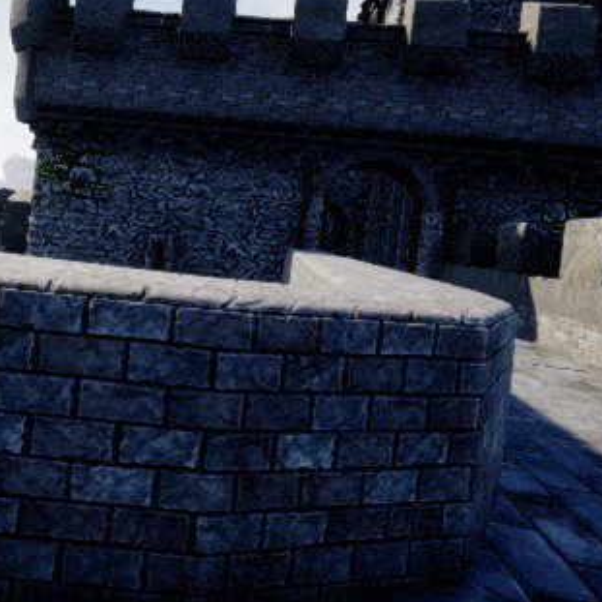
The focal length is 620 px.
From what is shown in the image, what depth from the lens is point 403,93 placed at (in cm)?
1673

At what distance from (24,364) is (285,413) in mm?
866

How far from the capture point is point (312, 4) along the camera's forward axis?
1584 centimetres

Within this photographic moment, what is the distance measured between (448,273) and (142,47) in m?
10.1

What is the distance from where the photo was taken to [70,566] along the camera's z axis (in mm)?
1966

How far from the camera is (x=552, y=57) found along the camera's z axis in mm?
16384

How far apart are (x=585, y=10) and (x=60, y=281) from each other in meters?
17.8

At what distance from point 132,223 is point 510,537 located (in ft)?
50.8

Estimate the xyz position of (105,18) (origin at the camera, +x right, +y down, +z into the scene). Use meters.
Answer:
(-5.33, -7.75, 15.53)

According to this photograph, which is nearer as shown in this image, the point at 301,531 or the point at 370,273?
the point at 301,531

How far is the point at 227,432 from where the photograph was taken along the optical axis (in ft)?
6.69

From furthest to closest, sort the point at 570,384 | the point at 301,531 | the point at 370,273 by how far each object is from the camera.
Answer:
the point at 570,384
the point at 370,273
the point at 301,531

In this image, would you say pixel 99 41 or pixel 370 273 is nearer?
pixel 370 273

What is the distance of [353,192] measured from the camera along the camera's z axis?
35278 millimetres

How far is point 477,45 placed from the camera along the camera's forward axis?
16623 mm

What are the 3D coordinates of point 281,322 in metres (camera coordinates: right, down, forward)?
(-0.08, 0.06, 2.08)

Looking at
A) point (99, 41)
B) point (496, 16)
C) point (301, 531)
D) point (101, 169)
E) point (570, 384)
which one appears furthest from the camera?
point (496, 16)

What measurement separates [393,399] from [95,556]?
114cm

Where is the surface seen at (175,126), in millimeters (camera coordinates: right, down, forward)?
(-3537, -4882, 16519)

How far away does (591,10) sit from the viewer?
16.3m

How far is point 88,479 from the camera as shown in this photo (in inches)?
76.6

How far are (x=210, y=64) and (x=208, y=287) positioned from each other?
51.3 ft

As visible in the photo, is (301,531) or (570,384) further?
(570,384)
